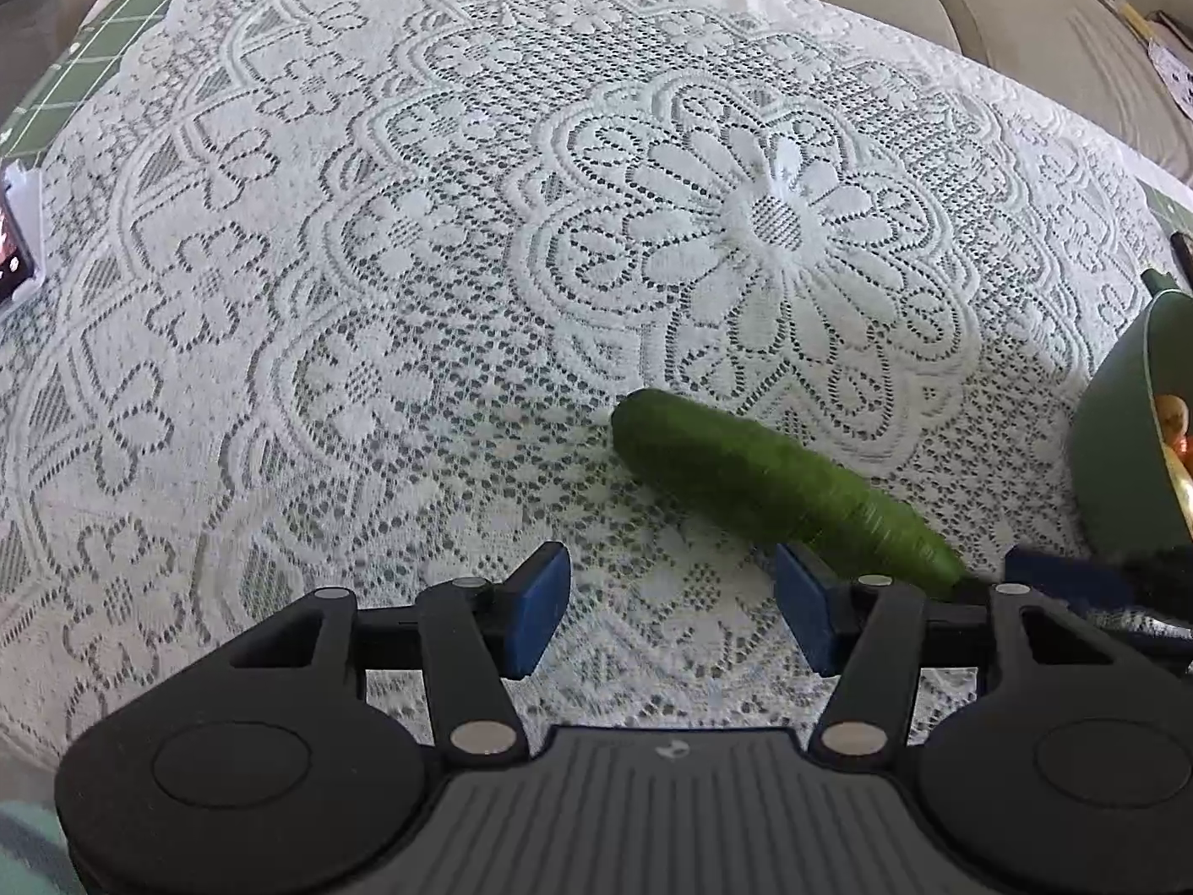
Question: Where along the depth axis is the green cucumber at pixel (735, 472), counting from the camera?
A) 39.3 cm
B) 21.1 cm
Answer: B

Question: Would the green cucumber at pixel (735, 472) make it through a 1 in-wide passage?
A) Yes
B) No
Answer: B

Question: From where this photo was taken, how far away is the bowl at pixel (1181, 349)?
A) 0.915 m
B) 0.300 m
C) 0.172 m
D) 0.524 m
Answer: B

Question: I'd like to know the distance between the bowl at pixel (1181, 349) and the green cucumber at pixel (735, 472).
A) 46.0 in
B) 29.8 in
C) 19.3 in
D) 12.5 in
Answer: D

